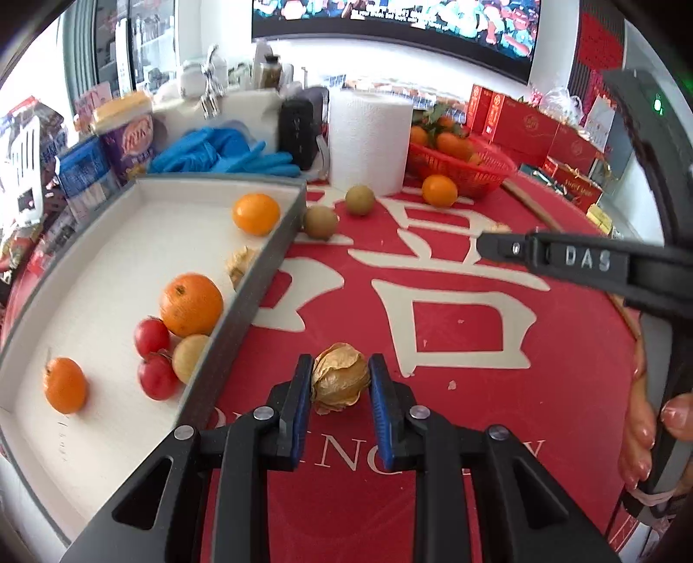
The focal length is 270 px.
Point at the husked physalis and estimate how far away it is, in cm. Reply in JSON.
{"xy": [340, 378], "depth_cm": 10.4}
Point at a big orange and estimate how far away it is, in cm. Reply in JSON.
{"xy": [190, 304], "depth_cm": 12.3}
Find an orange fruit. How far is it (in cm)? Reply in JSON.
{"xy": [256, 214], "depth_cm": 18.1}
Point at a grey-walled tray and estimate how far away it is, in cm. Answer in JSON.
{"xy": [259, 277], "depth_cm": 14.9}
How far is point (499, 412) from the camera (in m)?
0.124
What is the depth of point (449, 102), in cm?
116.1
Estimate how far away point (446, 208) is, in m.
0.251
